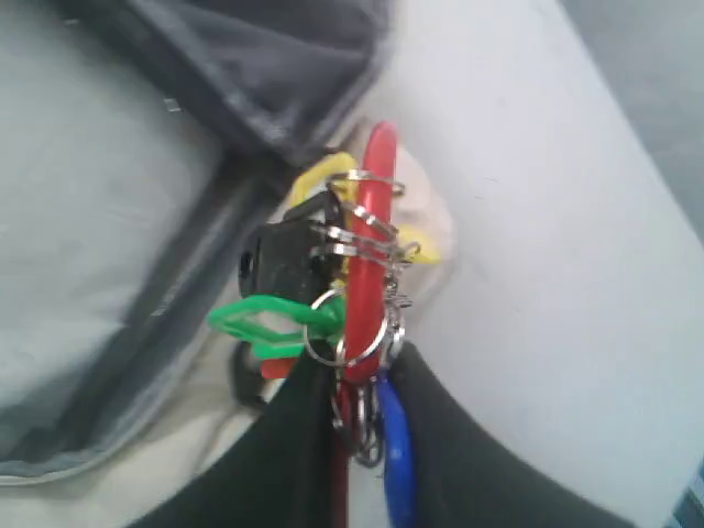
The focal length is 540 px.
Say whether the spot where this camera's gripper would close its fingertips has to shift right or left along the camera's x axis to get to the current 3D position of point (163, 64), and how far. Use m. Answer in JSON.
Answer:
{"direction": "left", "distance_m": 0.100}

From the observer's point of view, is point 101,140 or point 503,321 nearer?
point 101,140

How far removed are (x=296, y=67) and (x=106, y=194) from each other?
15.8cm

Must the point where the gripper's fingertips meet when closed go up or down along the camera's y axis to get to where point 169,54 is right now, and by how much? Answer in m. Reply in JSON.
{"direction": "up", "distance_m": 0.130}

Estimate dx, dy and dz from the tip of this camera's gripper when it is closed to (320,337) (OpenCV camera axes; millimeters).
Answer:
(-8, -13, -3)

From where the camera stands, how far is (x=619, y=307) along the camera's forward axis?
1.812 feet

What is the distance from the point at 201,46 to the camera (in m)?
0.281

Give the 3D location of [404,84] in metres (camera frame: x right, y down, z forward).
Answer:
(0.048, -0.141, 0.484)

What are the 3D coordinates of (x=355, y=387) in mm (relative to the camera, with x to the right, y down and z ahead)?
(1, 28, 103)

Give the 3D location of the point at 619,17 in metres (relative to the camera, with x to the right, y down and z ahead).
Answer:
(0.293, -0.245, 0.596)

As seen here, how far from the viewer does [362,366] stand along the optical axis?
10.2 cm

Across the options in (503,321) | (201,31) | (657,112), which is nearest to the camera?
(201,31)

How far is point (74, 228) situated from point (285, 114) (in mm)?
164

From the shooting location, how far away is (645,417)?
21.46 inches

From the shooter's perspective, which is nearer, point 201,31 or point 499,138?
point 201,31

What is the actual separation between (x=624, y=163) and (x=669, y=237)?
9.7cm

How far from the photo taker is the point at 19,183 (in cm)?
34.0

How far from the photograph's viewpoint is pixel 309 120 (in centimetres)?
30.4

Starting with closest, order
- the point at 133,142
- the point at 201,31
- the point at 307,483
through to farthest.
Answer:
the point at 307,483 < the point at 201,31 < the point at 133,142

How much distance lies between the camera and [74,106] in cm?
35.9

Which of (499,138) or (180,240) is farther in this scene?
(499,138)

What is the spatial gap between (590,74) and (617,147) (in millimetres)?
83

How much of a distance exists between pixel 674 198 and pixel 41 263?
0.681 meters

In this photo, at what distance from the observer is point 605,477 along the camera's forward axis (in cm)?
51.4

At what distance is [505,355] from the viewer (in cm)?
48.9

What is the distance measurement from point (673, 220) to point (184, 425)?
54.2 cm

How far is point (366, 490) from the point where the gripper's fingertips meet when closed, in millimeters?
339
